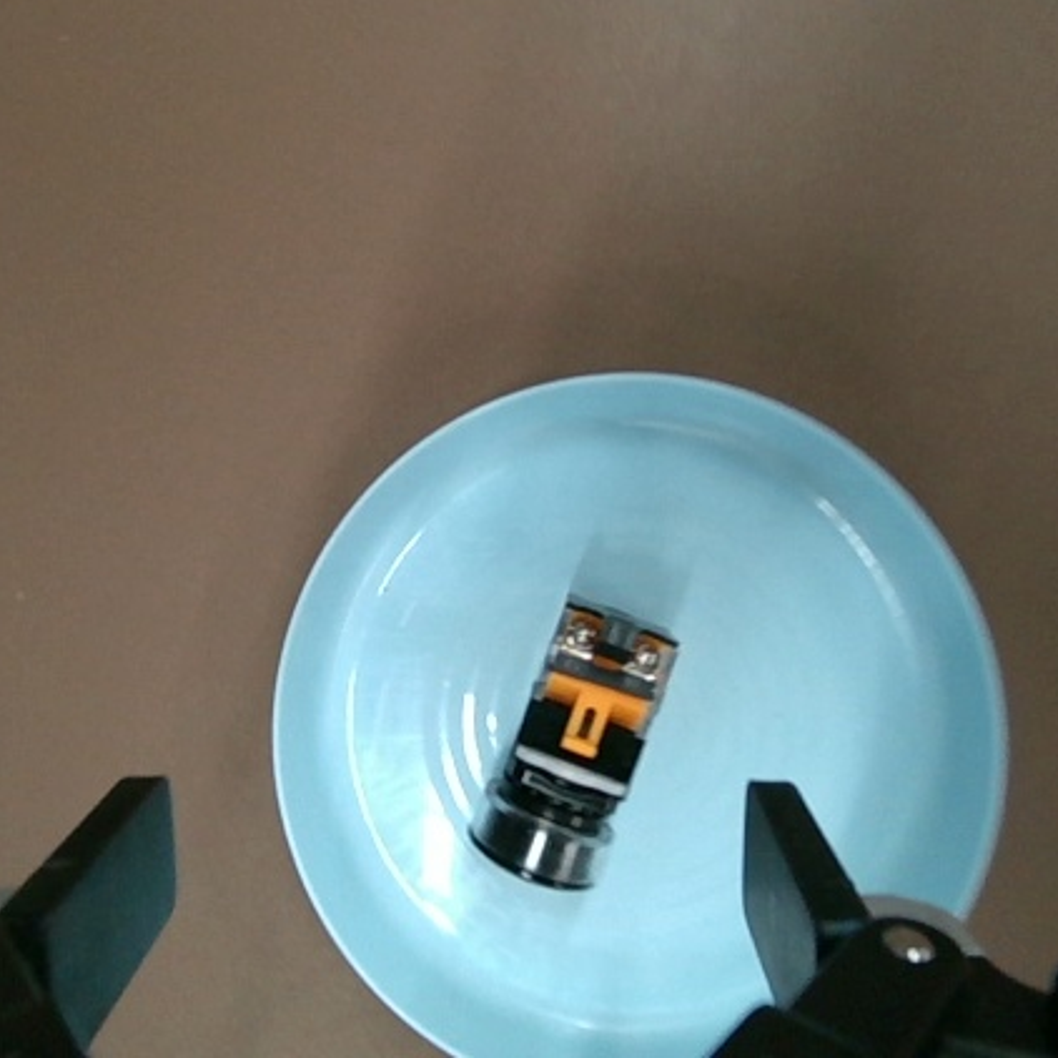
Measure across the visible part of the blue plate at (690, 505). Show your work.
True size ≈ 18.6 cm
Edge pixels: (306, 884), (942, 541)
Size in pixels = √((942 - 306)² + (884 - 541)²) = 723 px
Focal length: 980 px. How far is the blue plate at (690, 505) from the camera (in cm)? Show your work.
Depth = focal length × true size / size in pixels = 980 × 18.6 / 723 = 25.2 cm
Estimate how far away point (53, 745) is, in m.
0.275
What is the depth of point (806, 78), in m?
0.274
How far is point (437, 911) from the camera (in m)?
0.257
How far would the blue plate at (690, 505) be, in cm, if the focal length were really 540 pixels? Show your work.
Depth = focal length × true size / size in pixels = 540 × 18.6 / 723 = 13.9 cm
